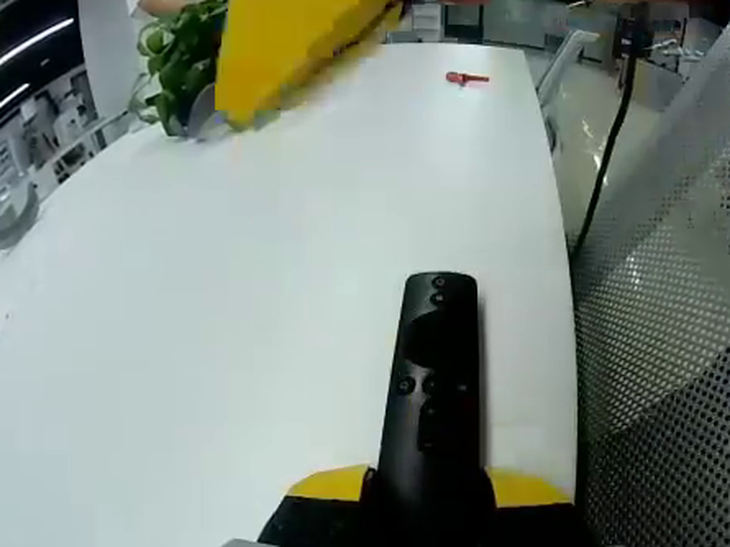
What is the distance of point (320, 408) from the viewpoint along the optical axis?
147 mm

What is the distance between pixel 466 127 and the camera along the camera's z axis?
0.366 meters

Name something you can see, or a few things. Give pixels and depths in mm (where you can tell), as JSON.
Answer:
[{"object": "black cable", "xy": [606, 153]}, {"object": "black remote control", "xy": [432, 385], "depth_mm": 114}, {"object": "white table", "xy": [182, 368], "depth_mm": 174}, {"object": "potted plant", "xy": [182, 64], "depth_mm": 459}]

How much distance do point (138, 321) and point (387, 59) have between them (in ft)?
2.878

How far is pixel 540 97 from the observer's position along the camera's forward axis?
70.9 centimetres

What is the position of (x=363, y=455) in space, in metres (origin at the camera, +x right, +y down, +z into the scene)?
(-0.003, 0.073, 0.127)

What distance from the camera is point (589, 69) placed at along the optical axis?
345.8 centimetres

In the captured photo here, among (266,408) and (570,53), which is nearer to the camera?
(266,408)

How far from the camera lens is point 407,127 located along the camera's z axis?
0.381 m

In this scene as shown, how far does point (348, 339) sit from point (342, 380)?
23 millimetres

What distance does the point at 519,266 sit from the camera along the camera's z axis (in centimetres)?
19.1

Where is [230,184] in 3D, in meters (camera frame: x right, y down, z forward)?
(-0.142, -0.091, 0.334)

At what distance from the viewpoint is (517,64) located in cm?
71.0

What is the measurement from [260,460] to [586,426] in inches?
5.87

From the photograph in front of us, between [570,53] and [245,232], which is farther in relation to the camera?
[570,53]

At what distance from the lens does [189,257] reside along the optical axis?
0.829ft

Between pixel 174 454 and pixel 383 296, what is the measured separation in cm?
14.2

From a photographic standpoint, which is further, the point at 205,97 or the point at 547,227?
the point at 205,97
